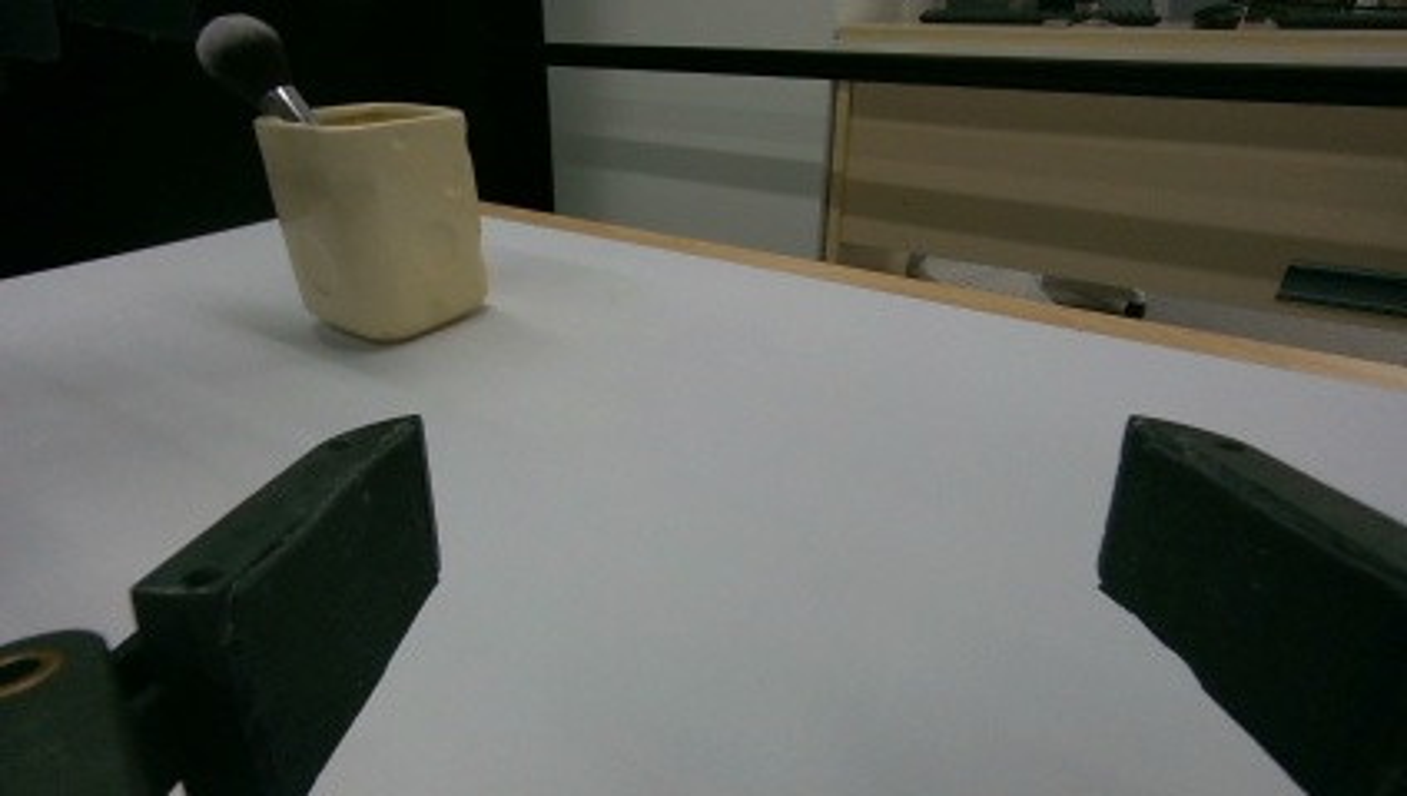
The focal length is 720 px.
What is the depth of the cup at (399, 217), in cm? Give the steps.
True span ~ 9.9 cm
Opposite edges: (282, 236), (475, 206)
Span in pixels = sqrt((475 - 282)**2 + (236 - 206)**2) = 195 px
Depth = focal length * true span / span in pixels = 720 * 9.9 / 195 = 36.6 cm
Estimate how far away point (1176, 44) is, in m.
1.079
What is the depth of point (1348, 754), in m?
0.060
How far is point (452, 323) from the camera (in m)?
0.405
